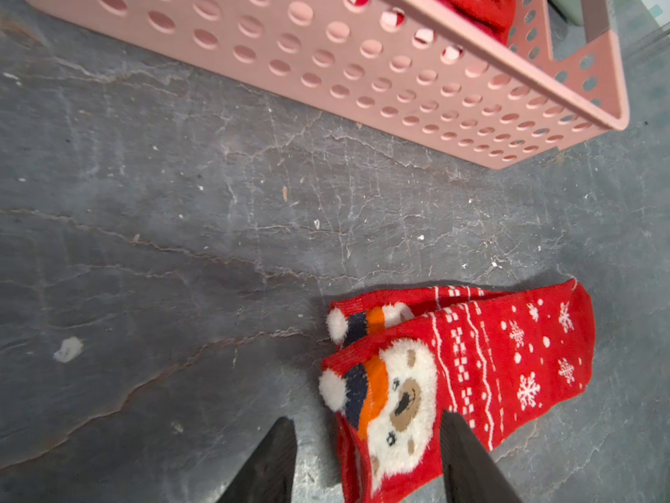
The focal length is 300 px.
Query: up/down in my cam frame to face the pink perforated basket at pixel [399, 66]
Result: up
Query: How much does the wrist need to advance for the fingertips to be even with the pink perforated basket at pixel [399, 66] in inches? Just the number.
Result: 3.7
Query: how far forward along the gripper's pointing direction is the red bear-face sock at pixel [493, 358] relative to the finger tips
[inches] Just the number.
Result: 3.3
Query: distance left right from fingers to the pink perforated basket at pixel [399, 66] in inches? Just the number. Positive means right.
Result: 0.6
Query: Which way must you shift to be aligned with the red bear-face sock at pixel [493, 358]: left or right?
Result: right
